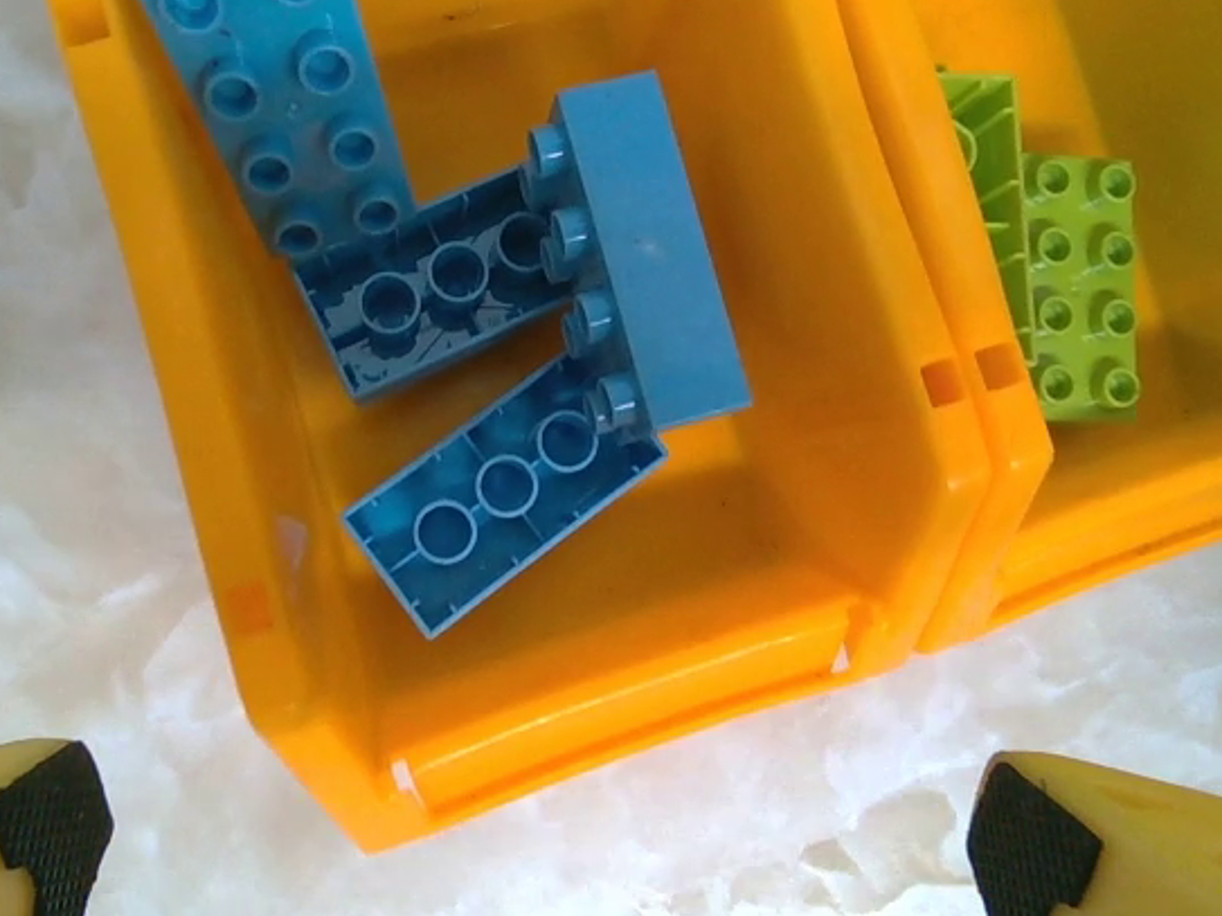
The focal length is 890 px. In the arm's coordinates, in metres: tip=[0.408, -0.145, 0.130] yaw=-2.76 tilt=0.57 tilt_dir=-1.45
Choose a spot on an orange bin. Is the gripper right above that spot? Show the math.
Orange bin: at (779, 568)
Where the gripper would land: (467, 680)
Error right in the image ≈ 0.070 m
Error up in the image ≈ 0.022 m
Image right, in the arm's axes = (cos(yaw), sin(yaw)) = (cos(-2.76), sin(-2.76)) = (-0.928, -0.372)
Image up, in the arm's axes = (-sin(yaw), cos(yaw)) = (0.372, -0.928)
Move = error right × image right + error up × image up = 0.070 × (-0.928, -0.372) + 0.022 × (0.372, -0.928) = (-0.057, -0.046) m
New position = tip + move = (0.408, -0.145) + (-0.057, -0.046) = (0.351, -0.191) m
Distance to move = √((-0.057)² + (-0.046)²) = 0.073 m
Lined up (within 0.02 m)? 0.073 ≥ 0.02, so no
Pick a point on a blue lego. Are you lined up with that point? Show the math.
Blue lego: at (480, 507)
Where the gripper would land: (467, 680)
Error right in the image ≈ 0.003 m
Error up in the image ≈ 0.034 m
Image right, in the arm's axes = (cos(yaw), sin(yaw)) = (cos(-2.76), sin(-2.76)) = (-0.928, -0.372)
Image up, in the arm's axes = (-sin(yaw), cos(yaw)) = (0.372, -0.928)
Move = error right × image right + error up × image up = 0.003 × (-0.928, -0.372) + 0.034 × (0.372, -0.928) = (0.010, -0.033) m
New position = tip + move = (0.408, -0.145) + (0.010, -0.033) = (0.418, -0.178) m
Distance to move = √(0.010² + (-0.033)²) = 0.034 m
Lined up (within 0.02 m)? 0.034 ≥ 0.02, so no
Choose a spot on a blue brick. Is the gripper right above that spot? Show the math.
Blue brick: at (403, 302)
Where the gripper would land: (467, 680)
Error right in the image ≈ -0.013 m
Error up in the image ≈ 0.077 m
Image right, in the arm's axes = (cos(yaw), sin(yaw)) = (cos(-2.76), sin(-2.76)) = (-0.928, -0.372)
Image up, in the arm's axes = (-sin(yaw), cos(yaw)) = (0.372, -0.928)
Move = error right × image right + error up × image up = -0.013 × (-0.928, -0.372) + 0.077 × (0.372, -0.928) = (0.041, -0.067) m
New position = tip + move = (0.408, -0.145) + (0.041, -0.067) = (0.449, -0.212) m
Distance to move = √(0.041² + (-0.067)²) = 0.079 m
Lined up (within 0.02 m)? 0.079 ≥ 0.02, so no
